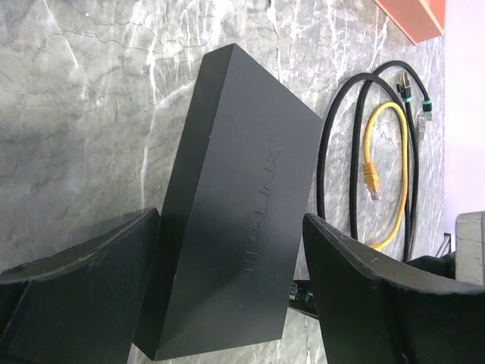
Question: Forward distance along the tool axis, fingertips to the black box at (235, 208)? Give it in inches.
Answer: approx. 0.4 in

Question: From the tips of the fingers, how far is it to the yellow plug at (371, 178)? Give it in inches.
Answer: approx. 9.7 in

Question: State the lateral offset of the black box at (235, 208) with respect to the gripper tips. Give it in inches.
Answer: right 0.1 in

